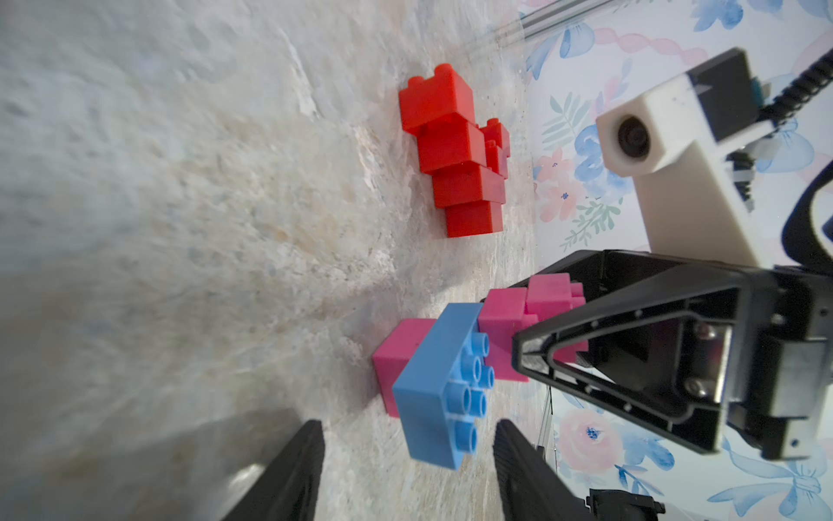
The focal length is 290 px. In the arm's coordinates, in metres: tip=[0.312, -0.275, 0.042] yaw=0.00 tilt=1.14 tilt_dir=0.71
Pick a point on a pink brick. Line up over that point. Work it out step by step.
Pink brick: at (504, 317)
Spot straight below the gripper: (343, 414)
Gap right in the picture ≈ 0.042 m
Gap up in the picture ≈ 0.034 m
Picture right, in the arm's axes = (cos(yaw), sin(yaw)) = (cos(0.00), sin(0.00)) = (1.000, 0.000)
Picture up, in the arm's axes = (-sin(yaw), cos(yaw)) = (0.000, 1.000)
Move = gap right × picture right + gap up × picture up = 0.042 × (1.000, 0.000) + 0.034 × (0.000, 1.000) = (0.042, 0.034) m
Goal = tip + move = (0.312, -0.275) + (0.042, 0.034) = (0.354, -0.241) m
Distance to move = √(0.042² + 0.034²) = 0.054 m
Lined up to begin with (within 0.02 m)? 0.054 ≥ 0.02, so no
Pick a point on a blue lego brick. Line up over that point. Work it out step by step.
Blue lego brick: at (441, 386)
Spot straight below the gripper: (343, 414)
Gap right in the picture ≈ 0.003 m
Gap up in the picture ≈ 0.014 m
Picture right, in the arm's axes = (cos(yaw), sin(yaw)) = (cos(0.00), sin(0.00)) = (1.000, 0.000)
Picture up, in the arm's axes = (-sin(yaw), cos(yaw)) = (0.000, 1.000)
Move = gap right × picture right + gap up × picture up = 0.003 × (1.000, 0.000) + 0.014 × (0.000, 1.000) = (0.003, 0.014) m
Goal = tip + move = (0.312, -0.275) + (0.003, 0.014) = (0.315, -0.261) m
Distance to move = √(0.003² + 0.014²) = 0.014 m
Lined up to begin with (within 0.02 m)? 0.014 < 0.02, so yes
